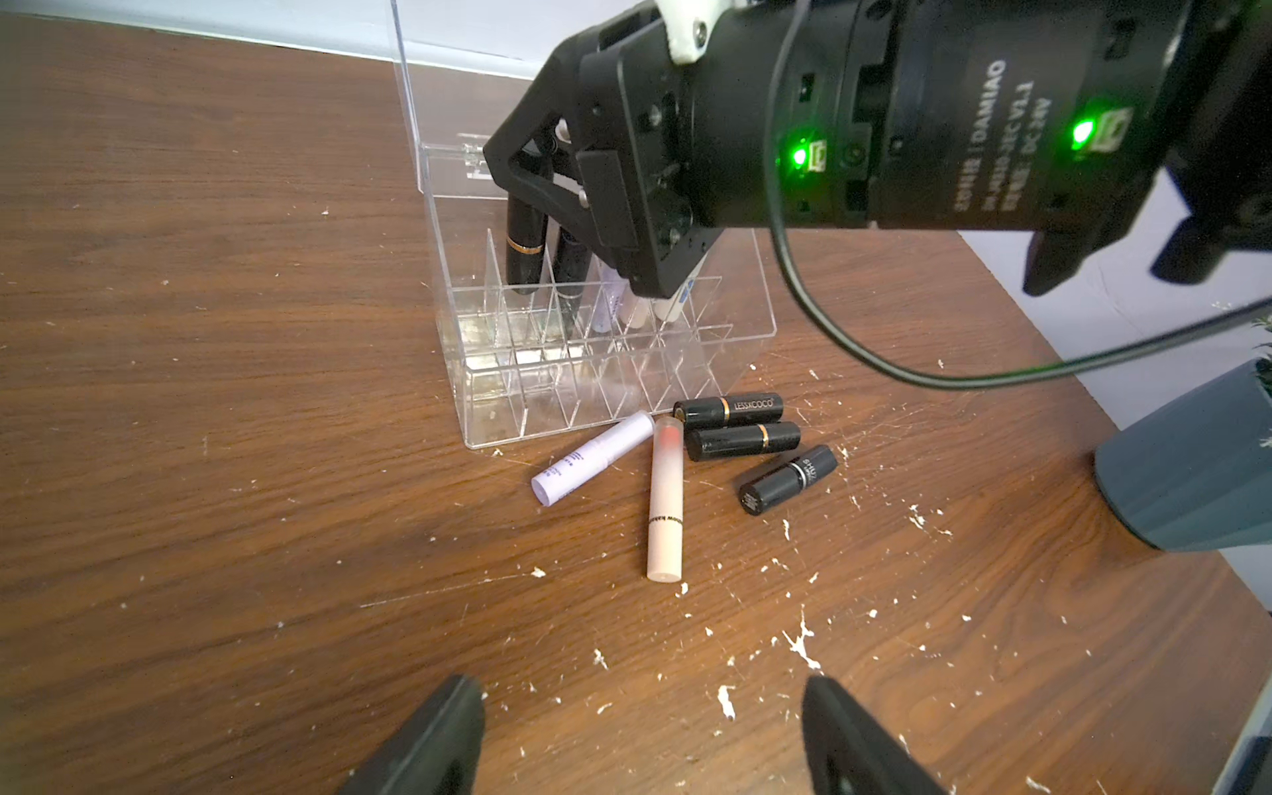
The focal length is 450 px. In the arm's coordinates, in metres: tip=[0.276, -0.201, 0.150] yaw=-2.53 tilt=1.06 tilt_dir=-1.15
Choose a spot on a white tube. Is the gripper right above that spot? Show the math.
White tube: at (603, 451)
Where the gripper would land: (541, 712)
Error right in the image ≈ 0.019 m
Error up in the image ≈ 0.119 m
Image right, in the arm's axes = (cos(yaw), sin(yaw)) = (cos(-2.53), sin(-2.53)) = (-0.819, -0.574)
Image up, in the arm's axes = (-sin(yaw), cos(yaw)) = (0.574, -0.819)
Move = error right * image right + error up * image up = 0.019 * (-0.819, -0.574) + 0.119 * (0.574, -0.819) = (0.053, -0.108) m
Goal = tip + move = (0.276, -0.201) + (0.053, -0.108) = (0.329, -0.309) m
Length of the move = sqrt(0.053^2 + (-0.108)^2) = 0.120 m
Lined up (within 0.02 m)? 0.120 >= 0.02, so no
